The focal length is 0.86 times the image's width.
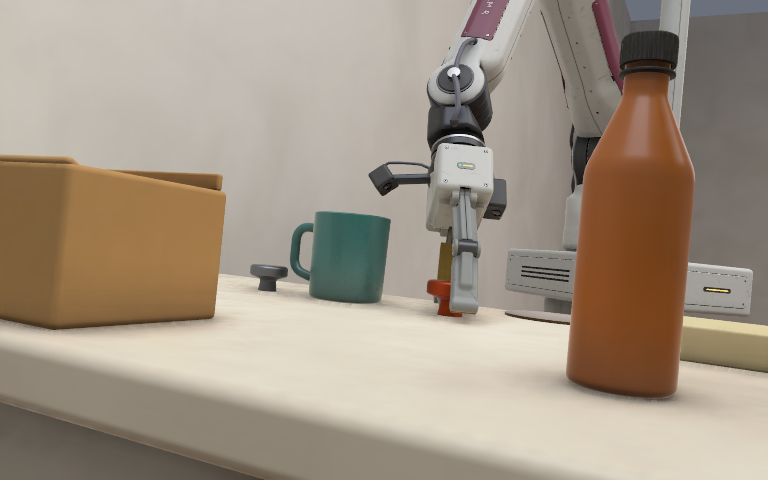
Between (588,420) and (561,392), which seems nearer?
(588,420)

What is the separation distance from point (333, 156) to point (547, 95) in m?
2.035

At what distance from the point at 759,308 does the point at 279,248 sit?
486.9 centimetres

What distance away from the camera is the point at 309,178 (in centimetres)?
146.0

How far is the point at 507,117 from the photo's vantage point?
2721mm

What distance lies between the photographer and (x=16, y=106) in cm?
84.9

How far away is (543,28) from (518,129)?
589mm

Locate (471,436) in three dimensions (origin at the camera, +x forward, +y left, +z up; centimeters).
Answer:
(22.5, -2.9, -6.6)

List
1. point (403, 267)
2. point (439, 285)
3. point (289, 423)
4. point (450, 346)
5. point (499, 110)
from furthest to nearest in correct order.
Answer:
point (499, 110), point (403, 267), point (439, 285), point (450, 346), point (289, 423)

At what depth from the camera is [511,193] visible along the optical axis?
2856 millimetres

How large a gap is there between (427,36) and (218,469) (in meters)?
1.799

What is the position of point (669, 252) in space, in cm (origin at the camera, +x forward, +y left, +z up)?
(31.8, -13.6, -0.6)

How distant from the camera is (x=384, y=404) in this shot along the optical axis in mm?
257

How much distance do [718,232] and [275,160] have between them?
15.914ft

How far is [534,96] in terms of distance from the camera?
10.064 feet

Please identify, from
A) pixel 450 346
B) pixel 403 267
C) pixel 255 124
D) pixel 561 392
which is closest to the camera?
pixel 561 392

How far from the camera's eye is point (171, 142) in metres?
1.090

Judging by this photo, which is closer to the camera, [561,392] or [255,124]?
[561,392]

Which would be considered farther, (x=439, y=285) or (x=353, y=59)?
(x=353, y=59)

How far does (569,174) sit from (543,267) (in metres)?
2.895

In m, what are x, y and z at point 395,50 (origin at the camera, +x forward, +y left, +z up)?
(1.781, -0.031, 0.506)

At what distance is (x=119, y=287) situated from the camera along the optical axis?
39.0 cm

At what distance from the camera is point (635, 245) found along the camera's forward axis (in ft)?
1.043
